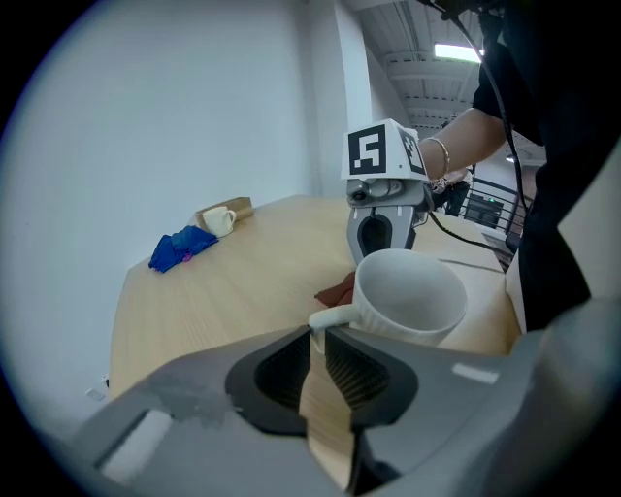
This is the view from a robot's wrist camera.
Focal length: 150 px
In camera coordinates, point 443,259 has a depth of 10.6 in.
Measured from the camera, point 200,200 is 21.5 in away.
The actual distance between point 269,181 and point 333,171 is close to 20.6 in.
